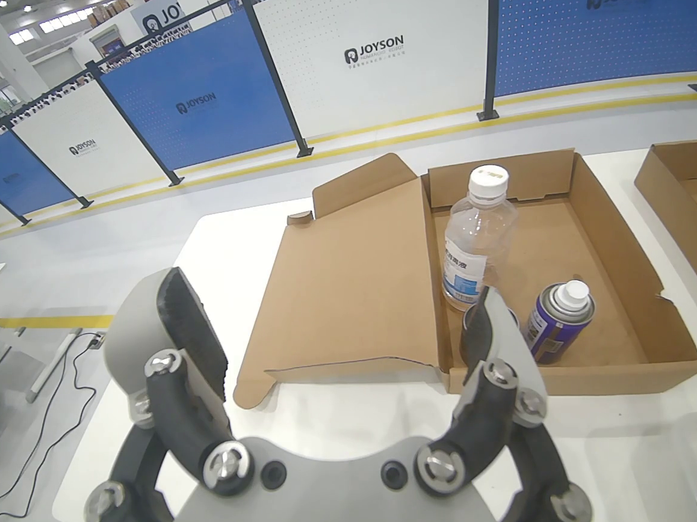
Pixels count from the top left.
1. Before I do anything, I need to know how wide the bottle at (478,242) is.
5.7 cm.
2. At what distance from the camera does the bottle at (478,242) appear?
26.3 cm.
